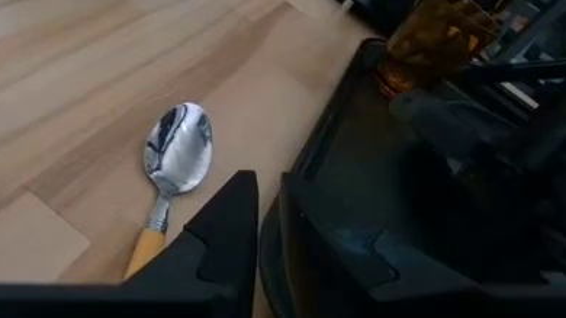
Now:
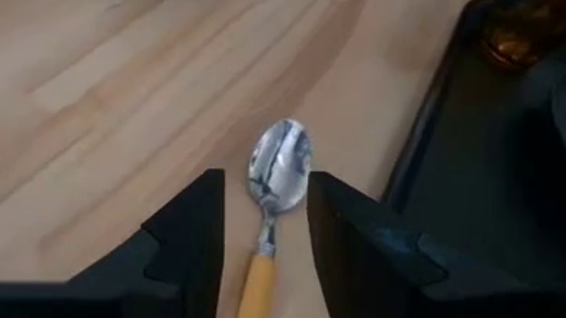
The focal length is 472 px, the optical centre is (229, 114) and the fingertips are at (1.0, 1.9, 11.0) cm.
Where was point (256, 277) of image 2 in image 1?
[142, 250]
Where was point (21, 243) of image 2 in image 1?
out of view
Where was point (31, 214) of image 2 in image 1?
out of view
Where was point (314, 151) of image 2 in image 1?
[213, 139]
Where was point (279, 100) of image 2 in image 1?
[181, 93]
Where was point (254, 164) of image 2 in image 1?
[151, 145]
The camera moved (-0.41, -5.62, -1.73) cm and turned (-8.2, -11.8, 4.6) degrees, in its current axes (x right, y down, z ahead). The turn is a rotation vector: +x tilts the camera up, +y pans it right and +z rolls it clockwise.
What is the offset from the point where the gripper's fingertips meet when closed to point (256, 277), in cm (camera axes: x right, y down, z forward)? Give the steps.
In image 1: (142, 250)
Lens distortion: small
Without the rotation = (142, 250) rotated by (8.2, 11.8, -4.6) degrees = (249, 180)
Parallax in y = 180 - 277 = -97 px
Pixels from centre = 180 - 114 = 66 px
Depth = (focal length * move down - pixels from centre * move ahead) / parallax = (472 * (-5.62) - 66 * (-1.73)) / (-97) = (-2652.64 - (-114.18)) / (-97) = -2538.46 / (-97) = 26.2 cm
Right of the camera = (x - centre x) * depth / focal length = (256 - 229) * 26.2 / 472 = 1.5 cm
Down from the camera = (y - centre y) * depth / focal length = (277 - 114) * 26.2 / 472 = 9.0 cm
From the fingertips = (right, down, depth) - fingertips = (1.5, 9.0, 26.2) - (1.0, 1.9, 11.0) = (0.5, 7.1, 15.2) cm
Between the fingers? no
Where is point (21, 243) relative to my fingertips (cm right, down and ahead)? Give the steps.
In image 1: out of view, so can't triangulate
Estimated depth: about 25.0 cm
Right of the camera = (x - centre x) * depth / focal length = (21 - 229) * 25.0 / 472 = -11.0 cm
Down from the camera = (y - centre y) * depth / focal length = (243 - 114) * 25.0 / 472 = 6.8 cm
From the fingertips = (right, down, depth) - fingertips = (-11.0, 6.8, 25.0) - (1.0, 1.9, 11.0) = (-12.0, 4.9, 14.0) cm
Between the fingers? no
